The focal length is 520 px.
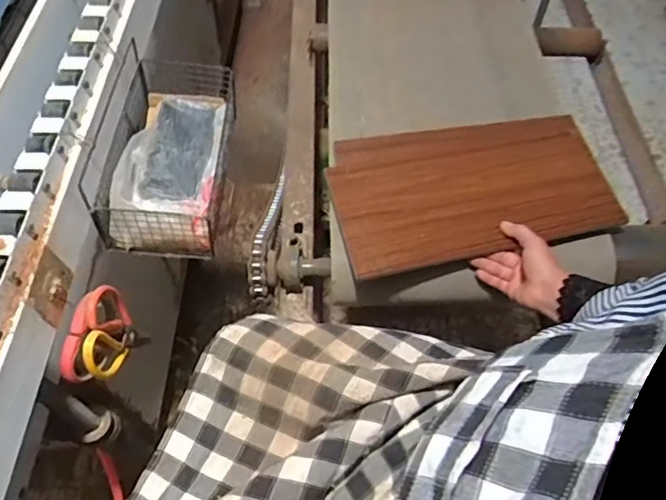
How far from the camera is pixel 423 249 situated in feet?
2.293

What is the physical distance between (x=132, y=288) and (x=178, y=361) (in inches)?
10.09

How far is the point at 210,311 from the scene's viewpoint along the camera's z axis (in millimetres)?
1485

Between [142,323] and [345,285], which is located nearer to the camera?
[345,285]

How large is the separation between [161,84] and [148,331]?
676mm

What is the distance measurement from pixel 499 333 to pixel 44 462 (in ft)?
3.826

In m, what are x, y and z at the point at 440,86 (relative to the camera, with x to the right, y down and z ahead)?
(0.217, -0.330, 1.051)

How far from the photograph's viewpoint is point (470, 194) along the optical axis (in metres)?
0.753

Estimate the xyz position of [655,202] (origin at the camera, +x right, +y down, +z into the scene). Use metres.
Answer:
(0.560, -0.082, 0.902)

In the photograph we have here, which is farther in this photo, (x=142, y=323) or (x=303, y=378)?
(x=142, y=323)

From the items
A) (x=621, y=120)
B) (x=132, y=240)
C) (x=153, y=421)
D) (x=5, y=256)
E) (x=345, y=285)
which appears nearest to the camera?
(x=5, y=256)

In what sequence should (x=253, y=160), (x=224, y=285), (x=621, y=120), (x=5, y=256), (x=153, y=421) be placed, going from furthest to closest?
(x=253, y=160)
(x=224, y=285)
(x=153, y=421)
(x=621, y=120)
(x=5, y=256)

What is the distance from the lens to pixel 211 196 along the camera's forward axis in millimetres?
646

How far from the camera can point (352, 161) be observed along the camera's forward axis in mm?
796

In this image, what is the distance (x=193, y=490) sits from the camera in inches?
20.87

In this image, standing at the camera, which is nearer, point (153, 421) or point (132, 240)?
point (132, 240)

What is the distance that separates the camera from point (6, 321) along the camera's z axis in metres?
0.454

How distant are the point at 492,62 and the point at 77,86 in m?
0.818

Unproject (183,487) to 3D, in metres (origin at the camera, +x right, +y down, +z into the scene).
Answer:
(-0.156, 0.247, 0.541)

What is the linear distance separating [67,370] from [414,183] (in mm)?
509

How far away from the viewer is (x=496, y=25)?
1.074 meters

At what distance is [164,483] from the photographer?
0.548 metres

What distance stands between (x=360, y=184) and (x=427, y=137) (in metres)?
0.143
